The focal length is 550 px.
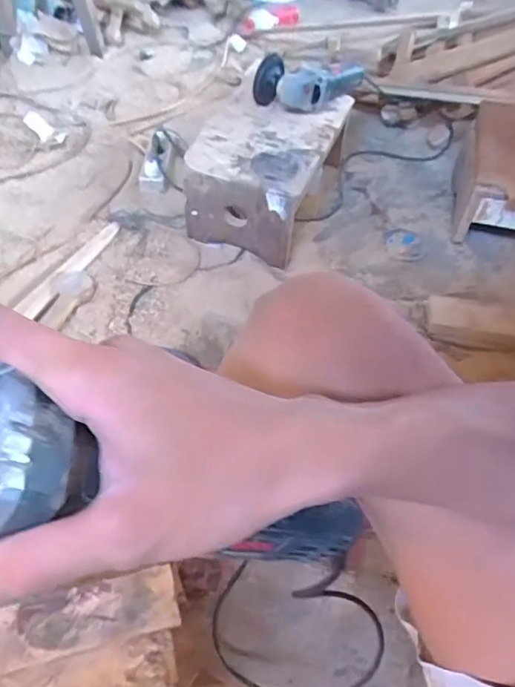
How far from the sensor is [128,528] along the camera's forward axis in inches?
7.59

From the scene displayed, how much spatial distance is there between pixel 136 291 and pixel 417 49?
933mm

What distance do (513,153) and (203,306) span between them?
0.732 meters

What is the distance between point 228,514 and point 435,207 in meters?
1.187

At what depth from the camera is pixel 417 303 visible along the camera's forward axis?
1062mm

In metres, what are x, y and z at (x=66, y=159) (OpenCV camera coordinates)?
(-0.447, -0.430, 1.290)

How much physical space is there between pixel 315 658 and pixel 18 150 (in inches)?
47.43

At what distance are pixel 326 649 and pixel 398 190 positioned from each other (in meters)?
0.961

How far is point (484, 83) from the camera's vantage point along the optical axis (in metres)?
1.214

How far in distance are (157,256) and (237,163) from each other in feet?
0.790

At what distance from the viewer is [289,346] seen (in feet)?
1.121

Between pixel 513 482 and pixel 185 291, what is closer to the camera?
pixel 513 482

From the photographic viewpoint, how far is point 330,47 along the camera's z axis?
148.3cm

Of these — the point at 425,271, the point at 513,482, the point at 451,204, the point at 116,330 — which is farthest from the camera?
the point at 451,204

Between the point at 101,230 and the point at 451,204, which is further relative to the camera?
the point at 451,204

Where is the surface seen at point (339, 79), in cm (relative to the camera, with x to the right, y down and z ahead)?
(16.2, -52.0, 108.7)

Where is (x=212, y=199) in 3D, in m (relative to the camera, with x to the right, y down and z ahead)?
(-0.085, -0.271, 1.042)

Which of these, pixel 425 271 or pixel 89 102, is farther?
pixel 89 102

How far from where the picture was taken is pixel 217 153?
101.0 cm

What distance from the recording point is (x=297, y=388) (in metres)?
0.336

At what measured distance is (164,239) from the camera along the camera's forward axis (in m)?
1.124

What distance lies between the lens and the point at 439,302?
1048mm

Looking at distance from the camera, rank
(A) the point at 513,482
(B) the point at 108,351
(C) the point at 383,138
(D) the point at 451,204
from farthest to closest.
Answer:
(C) the point at 383,138
(D) the point at 451,204
(A) the point at 513,482
(B) the point at 108,351
